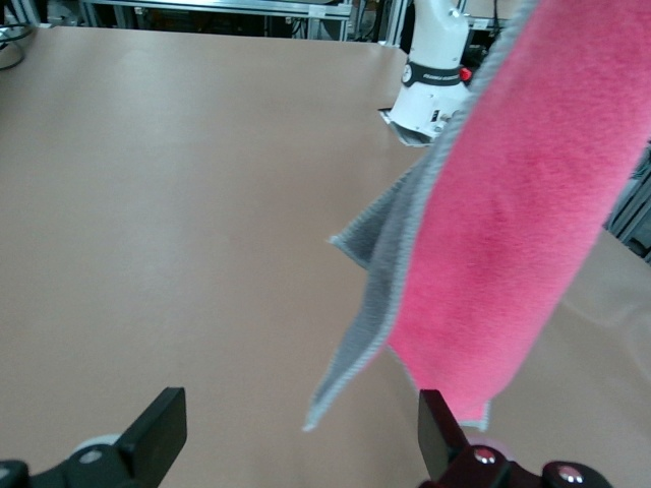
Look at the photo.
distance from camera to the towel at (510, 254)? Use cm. Roughly 19.2 cm.
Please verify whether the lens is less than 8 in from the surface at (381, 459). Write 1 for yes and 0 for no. 0
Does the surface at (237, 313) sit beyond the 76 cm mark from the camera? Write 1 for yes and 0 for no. 0
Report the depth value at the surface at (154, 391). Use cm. I'd estimate 40.2 cm.
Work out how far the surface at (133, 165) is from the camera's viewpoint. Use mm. About 685 mm.
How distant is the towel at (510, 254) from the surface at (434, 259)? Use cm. I get 3.8 cm.
